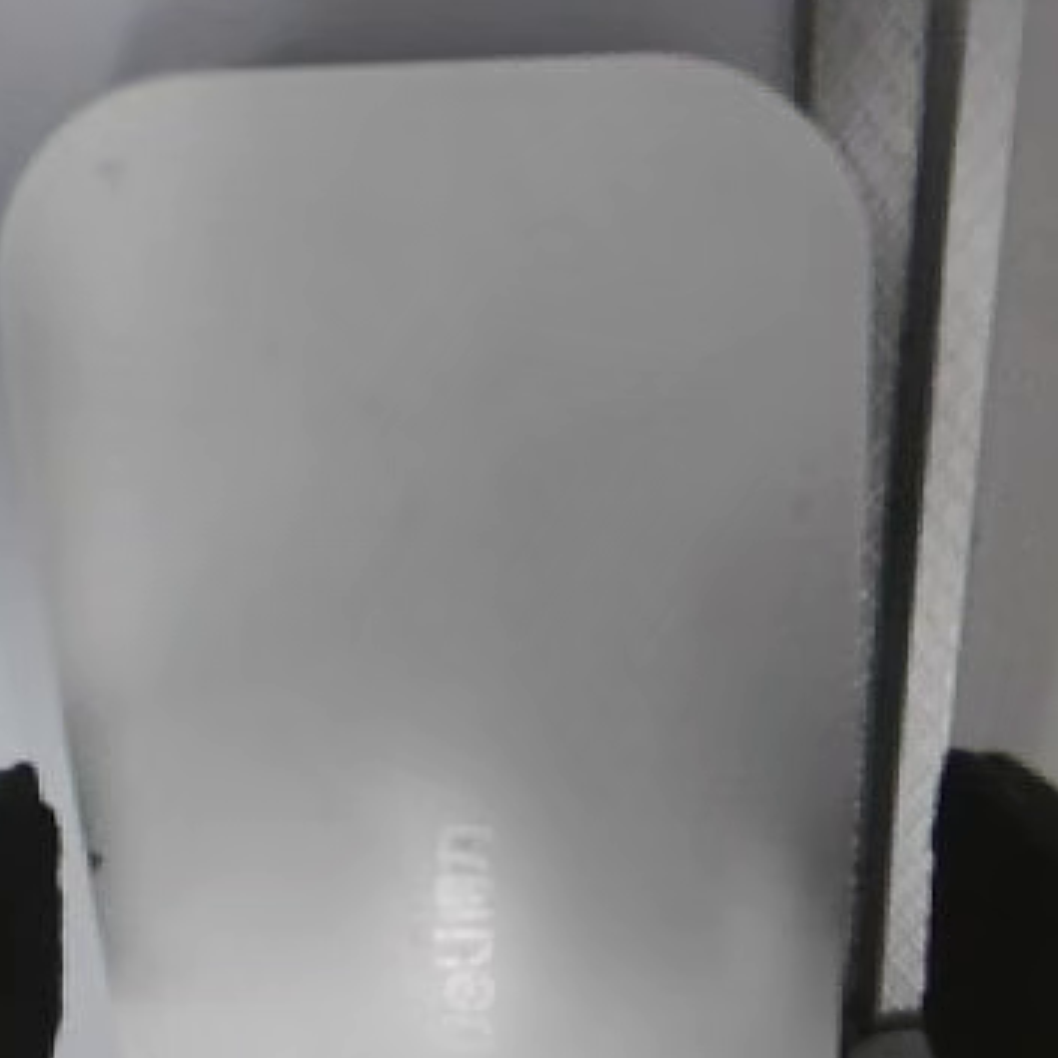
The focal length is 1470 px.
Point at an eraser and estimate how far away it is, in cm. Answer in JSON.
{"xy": [451, 693], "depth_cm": 11.5}
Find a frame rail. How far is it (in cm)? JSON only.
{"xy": [912, 334], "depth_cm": 13.1}
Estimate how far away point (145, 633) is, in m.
0.114
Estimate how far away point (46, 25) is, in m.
0.125
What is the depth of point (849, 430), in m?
0.111
